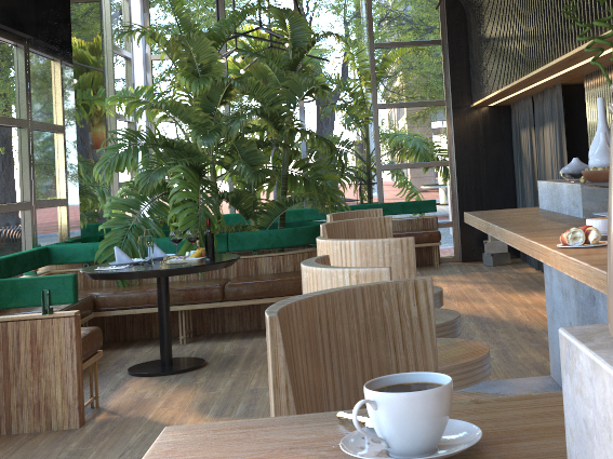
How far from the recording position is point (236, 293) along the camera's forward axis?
26.3 feet

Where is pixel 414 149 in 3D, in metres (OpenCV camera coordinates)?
(1.43, -1.05, 12.69)

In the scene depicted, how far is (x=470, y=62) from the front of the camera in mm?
12330

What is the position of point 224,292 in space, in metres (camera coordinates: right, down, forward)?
(-0.64, 0.49, 8.04)

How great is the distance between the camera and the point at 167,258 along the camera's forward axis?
24.0 feet

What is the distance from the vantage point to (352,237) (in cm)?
414

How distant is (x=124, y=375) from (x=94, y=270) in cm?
77

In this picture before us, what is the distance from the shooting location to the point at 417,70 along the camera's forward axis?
41.4 ft

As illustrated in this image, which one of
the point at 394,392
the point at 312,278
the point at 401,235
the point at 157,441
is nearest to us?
the point at 394,392

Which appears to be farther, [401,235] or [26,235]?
[401,235]

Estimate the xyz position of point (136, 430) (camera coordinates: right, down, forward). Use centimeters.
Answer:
(-89, 107, 553)

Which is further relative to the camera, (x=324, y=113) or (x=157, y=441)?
(x=324, y=113)

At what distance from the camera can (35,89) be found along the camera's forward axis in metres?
8.61

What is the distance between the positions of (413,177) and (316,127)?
145cm

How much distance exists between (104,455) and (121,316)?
355cm

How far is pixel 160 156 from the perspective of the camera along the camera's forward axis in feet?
28.9

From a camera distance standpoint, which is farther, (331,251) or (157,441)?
(331,251)

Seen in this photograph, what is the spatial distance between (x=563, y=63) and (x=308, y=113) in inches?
238

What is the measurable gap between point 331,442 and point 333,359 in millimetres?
716

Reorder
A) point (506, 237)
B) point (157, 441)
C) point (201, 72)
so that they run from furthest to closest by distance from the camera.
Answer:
point (201, 72)
point (506, 237)
point (157, 441)

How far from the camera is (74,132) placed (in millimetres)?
8616

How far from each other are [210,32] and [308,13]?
10.6 ft

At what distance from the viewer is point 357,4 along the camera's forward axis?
41.4ft
